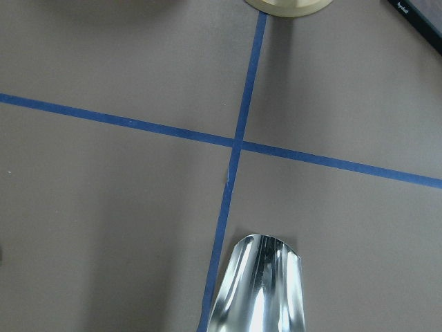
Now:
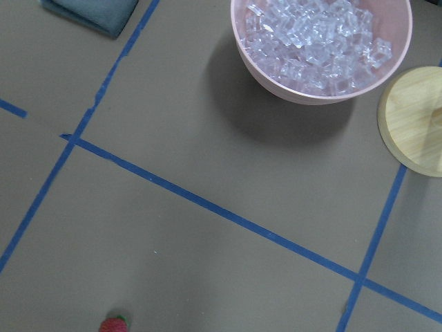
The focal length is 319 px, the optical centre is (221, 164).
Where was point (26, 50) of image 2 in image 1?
out of view
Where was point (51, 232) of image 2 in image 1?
out of view
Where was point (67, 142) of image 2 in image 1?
out of view
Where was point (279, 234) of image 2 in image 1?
[141, 119]
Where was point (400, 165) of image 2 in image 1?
[259, 13]
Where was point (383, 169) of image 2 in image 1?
[241, 22]
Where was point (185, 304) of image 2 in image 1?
[56, 216]
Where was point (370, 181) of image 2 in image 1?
[229, 39]
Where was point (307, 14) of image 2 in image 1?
out of view
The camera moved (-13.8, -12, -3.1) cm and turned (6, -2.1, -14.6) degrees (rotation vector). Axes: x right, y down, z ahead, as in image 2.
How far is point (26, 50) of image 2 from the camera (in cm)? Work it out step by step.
In image 1: out of view, so can't triangulate
Depth by eye ~ 42.9 cm
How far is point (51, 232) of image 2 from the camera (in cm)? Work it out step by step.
In image 1: out of view, so can't triangulate
Depth by eye ~ 39.1 cm
